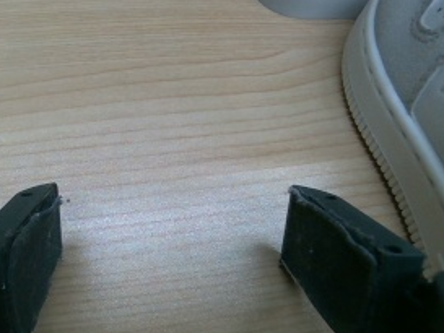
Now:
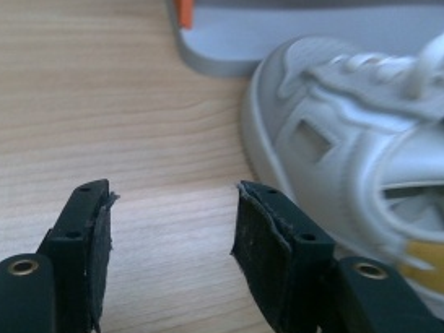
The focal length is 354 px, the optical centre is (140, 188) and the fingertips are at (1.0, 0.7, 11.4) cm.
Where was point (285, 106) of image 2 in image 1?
[436, 41]
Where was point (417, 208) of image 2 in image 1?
out of view
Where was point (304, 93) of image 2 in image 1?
out of view
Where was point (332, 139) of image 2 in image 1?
out of view
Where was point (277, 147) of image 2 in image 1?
[416, 103]
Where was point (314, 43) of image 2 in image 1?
out of view
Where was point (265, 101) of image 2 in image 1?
[392, 41]
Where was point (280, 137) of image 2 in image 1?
[426, 87]
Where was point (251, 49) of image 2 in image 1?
out of view
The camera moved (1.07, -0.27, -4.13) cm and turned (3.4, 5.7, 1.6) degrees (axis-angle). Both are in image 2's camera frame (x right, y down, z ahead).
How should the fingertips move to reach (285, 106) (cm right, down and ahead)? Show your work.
Same point in image 1: (436, 41)
Lens distortion: small
With the camera's turn undone = (436, 41) rotated by (-3.4, -5.7, -1.6) degrees = (372, 68)
Disparity in x = 372 − 285 = 87 px
Pixels from centre = 372 − 140 = 232 px
Depth = (focal length × move right − pixels from centre × move ahead) / disparity = (354 × 1.07 − 232 × (-4.13)) / 87 = (378.78 − (-958.16)) / 87 = 1336.94 / 87 = 15.4 cm
Right of the camera = (x − centre x) × depth / focal length = (285 − 140) × 15.4 / 354 = 6.3 cm
Down from the camera = (y − centre y) × depth / focal length = (106 − 188) × 15.4 / 354 = -3.6 cm
Offset = (right, down, depth) − fingertips = (6.3, -3.6, 15.4) − (1.0, 0.7, 11.4) = (5.3, -4.3, 4.0) cm
If I closed now, would that point be between the fingertips? no
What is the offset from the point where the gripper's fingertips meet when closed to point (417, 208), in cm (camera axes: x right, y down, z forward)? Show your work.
Same point in image 1: out of view, so can't triangulate
Estimated depth ≈ 14.2 cm
Right of the camera = (x − centre x) × depth / focal length = (417 − 140) × 14.2 / 354 = 11.1 cm
Down from the camera = (y − centre y) × depth / focal length = (208 − 188) × 14.2 / 354 = 0.8 cm
Offset = (right, down, depth) − fingertips = (11.1, 0.8, 14.2) − (1.0, 0.7, 11.4) = (10.1, 0.1, 2.8) cm
If I closed now, would that point be between the fingertips? no
